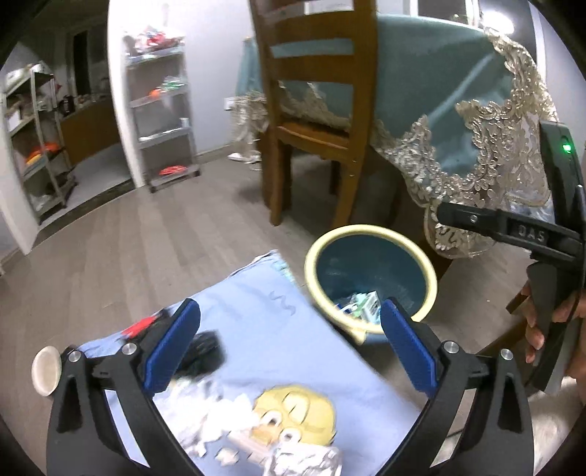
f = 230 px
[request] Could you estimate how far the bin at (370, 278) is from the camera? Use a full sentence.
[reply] The estimated depth of the bin at (370, 278) from the camera is 55.9 centimetres.
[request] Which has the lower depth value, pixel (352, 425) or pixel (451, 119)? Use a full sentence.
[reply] Measured from the camera, the closer of pixel (352, 425) and pixel (451, 119) is pixel (352, 425).
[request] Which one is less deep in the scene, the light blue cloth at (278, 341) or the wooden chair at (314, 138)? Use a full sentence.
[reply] Of the light blue cloth at (278, 341) and the wooden chair at (314, 138), the one in front from the camera's view is the light blue cloth.
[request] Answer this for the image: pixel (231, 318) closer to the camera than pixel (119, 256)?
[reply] Yes
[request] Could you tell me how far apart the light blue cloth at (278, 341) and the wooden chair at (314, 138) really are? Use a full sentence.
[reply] The estimated distance from the wooden chair at (314, 138) to the light blue cloth at (278, 341) is 50.4 centimetres.
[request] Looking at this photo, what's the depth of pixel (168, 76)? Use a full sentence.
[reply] From where the picture was taken, pixel (168, 76) is about 87.9 centimetres away.
